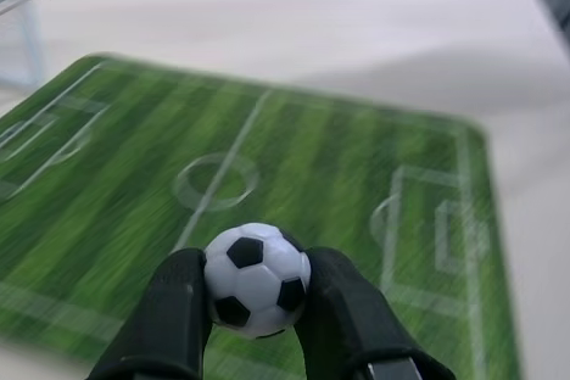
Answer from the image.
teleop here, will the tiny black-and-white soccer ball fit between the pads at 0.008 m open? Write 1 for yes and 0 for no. 0
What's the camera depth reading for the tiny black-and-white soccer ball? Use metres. 0.085
